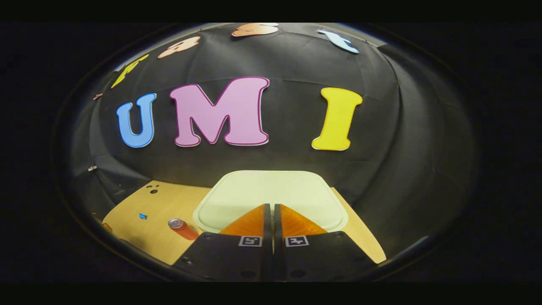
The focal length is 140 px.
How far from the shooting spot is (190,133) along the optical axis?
43.0 centimetres

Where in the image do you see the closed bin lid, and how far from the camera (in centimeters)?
(271, 192), 21.9 centimeters

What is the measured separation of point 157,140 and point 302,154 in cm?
64.0

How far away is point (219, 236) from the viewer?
0.069 meters

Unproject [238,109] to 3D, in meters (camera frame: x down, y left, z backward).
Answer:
(-0.172, 0.105, -0.401)

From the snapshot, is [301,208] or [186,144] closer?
[301,208]

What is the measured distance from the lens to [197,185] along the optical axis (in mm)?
633

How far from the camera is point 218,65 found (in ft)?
1.062

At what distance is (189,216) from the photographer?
1.419ft

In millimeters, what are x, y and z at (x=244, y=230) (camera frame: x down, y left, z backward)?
(65, 20, -87)

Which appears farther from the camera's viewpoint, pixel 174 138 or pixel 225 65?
pixel 174 138

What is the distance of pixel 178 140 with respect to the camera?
44.1 cm

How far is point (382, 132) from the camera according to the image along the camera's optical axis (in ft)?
1.534

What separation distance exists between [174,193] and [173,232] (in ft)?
1.061

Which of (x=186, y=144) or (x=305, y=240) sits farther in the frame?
(x=186, y=144)

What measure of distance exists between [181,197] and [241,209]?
59.7cm

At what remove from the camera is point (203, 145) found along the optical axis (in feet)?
1.527
